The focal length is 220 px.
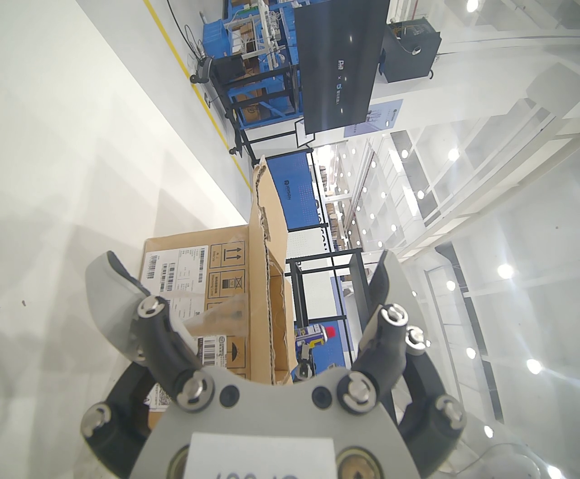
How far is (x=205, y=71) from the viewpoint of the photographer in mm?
1957

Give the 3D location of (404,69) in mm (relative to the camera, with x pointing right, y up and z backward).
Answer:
(1683, 2293, -2697)

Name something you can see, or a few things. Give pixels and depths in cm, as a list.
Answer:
- box wall [217,295]: 26.1 cm

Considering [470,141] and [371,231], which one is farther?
[371,231]

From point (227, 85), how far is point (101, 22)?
1.556m

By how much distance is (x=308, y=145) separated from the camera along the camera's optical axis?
3.556 m

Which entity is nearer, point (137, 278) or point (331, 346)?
point (137, 278)

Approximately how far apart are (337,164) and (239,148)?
299.0 centimetres

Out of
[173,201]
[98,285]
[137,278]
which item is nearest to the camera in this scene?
[98,285]

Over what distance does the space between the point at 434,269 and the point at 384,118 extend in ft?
12.328

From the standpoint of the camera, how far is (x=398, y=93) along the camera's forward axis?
9.370 ft

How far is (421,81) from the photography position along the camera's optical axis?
2.822 meters

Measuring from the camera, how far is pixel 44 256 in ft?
0.576

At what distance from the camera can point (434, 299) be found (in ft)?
16.136

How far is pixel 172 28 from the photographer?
5.539 ft

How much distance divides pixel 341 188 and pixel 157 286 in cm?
558.6

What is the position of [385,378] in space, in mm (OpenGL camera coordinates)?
(33, -41, -64)

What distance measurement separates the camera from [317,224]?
342.6 centimetres
